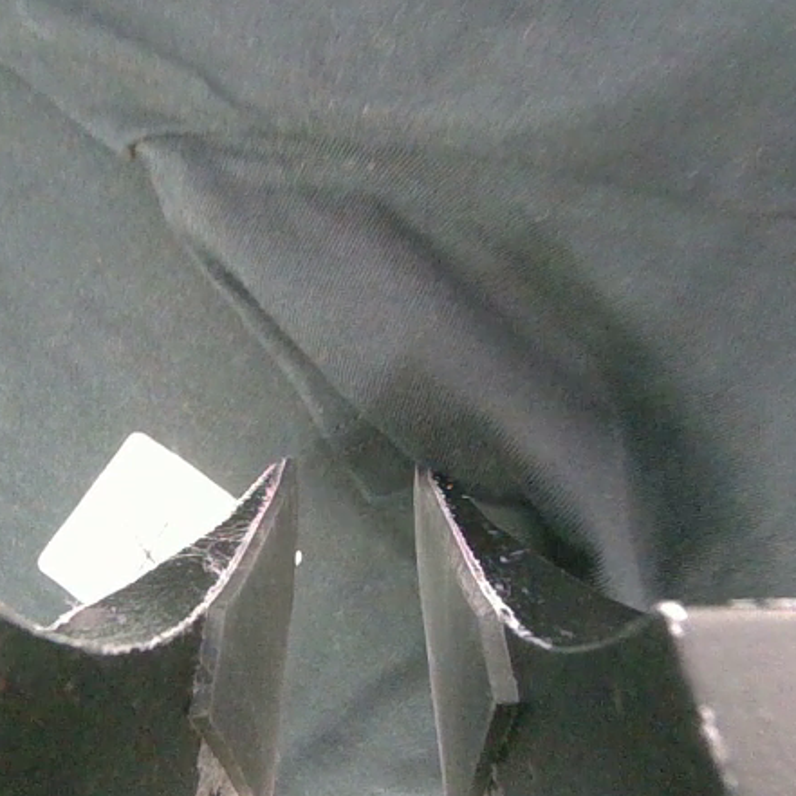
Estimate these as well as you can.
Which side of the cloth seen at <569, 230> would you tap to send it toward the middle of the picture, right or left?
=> Right
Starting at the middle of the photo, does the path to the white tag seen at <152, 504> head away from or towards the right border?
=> Away from
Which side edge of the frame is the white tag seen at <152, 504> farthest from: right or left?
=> Right
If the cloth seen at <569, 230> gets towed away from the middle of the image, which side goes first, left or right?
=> Right
